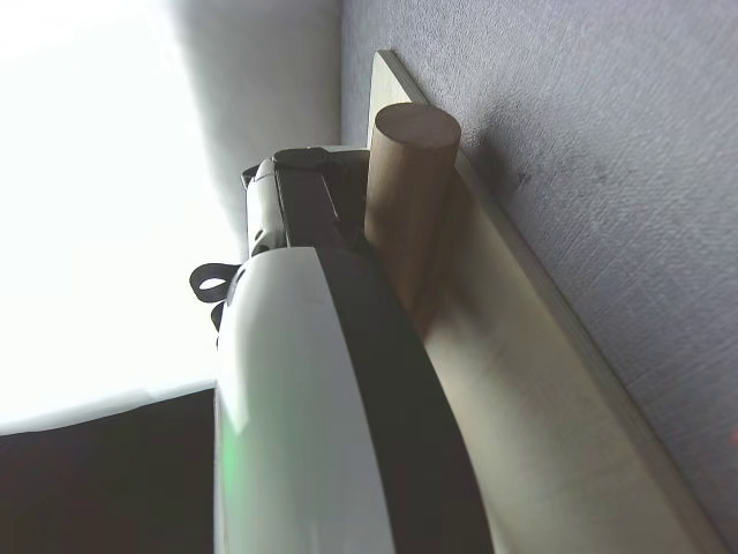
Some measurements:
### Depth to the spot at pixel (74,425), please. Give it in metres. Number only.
0.468

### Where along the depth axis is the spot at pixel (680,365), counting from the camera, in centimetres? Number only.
7.1

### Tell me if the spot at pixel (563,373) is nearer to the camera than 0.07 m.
No

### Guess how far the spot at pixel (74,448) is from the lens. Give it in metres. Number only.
0.449

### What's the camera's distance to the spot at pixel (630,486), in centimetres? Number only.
8.4

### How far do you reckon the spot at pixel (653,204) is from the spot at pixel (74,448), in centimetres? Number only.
62.3

